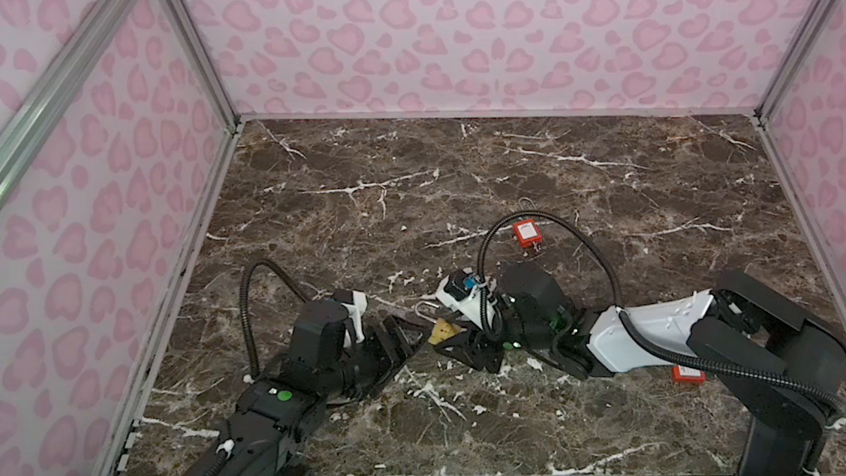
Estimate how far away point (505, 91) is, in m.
1.222
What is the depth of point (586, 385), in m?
0.865
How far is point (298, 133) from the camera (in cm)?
120.9
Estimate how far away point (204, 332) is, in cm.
92.5
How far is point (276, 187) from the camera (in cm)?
111.1
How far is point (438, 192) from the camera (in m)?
1.102
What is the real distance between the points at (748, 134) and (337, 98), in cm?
88.9
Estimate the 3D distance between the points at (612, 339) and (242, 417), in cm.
40.8
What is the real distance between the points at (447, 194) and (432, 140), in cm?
15.0
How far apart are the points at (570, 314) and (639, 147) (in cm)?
55.4
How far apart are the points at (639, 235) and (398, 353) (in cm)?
51.1
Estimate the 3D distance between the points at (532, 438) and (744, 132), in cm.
78.2
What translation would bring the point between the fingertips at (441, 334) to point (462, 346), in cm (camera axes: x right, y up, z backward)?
3.3, 0.7, 7.8
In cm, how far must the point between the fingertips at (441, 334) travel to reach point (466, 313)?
10.7
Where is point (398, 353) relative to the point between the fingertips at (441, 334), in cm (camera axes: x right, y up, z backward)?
-5.1, 0.7, 10.7
